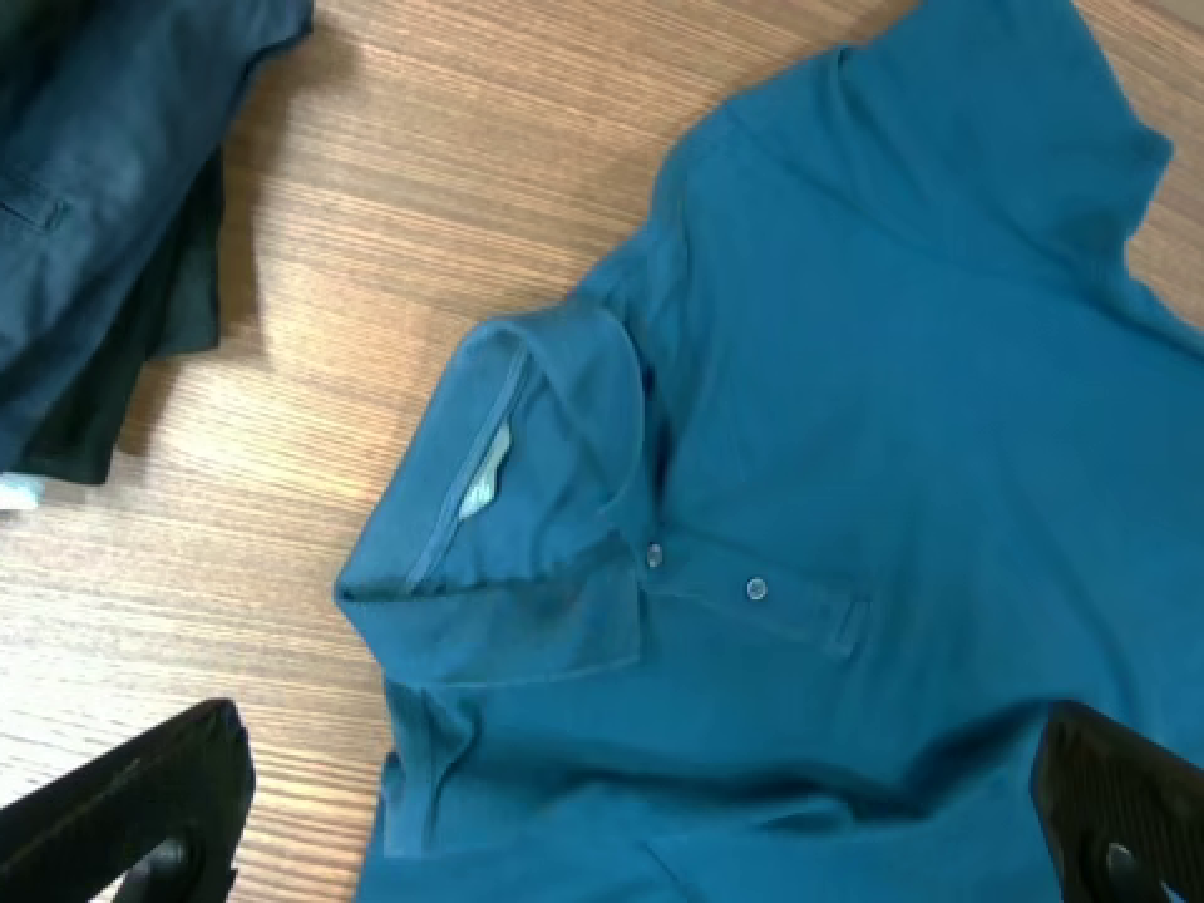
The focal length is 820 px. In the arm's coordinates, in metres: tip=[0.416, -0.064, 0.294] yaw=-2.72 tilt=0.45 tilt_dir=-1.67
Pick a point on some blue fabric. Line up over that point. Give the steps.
Blue fabric: pixel (911, 500)
Spot straight below the gripper: (498, 482)
Error right in the image ≈ 0.222 m
Error up in the image ≈ -0.013 m
Image right, in the arm's axes = (cos(yaw), sin(yaw)) = (cos(-2.72), sin(-2.72)) = (-0.912, -0.409)
Image up, in the arm's axes = (-sin(yaw), cos(yaw)) = (0.409, -0.912)
Move = error right * image right + error up * image up = 0.222 * (-0.912, -0.409) + (-0.013) * (0.409, -0.912) = (-0.208, -0.079) m
Goal = tip + move = (0.416, -0.064) + (-0.208, -0.079) = (0.208, -0.143) m
Distance to move = sqrt((-0.208)^2 + (-0.079)^2) = 0.222 m
Lined up to begin with (within 0.02 m)? 0.222 >= 0.02, so no
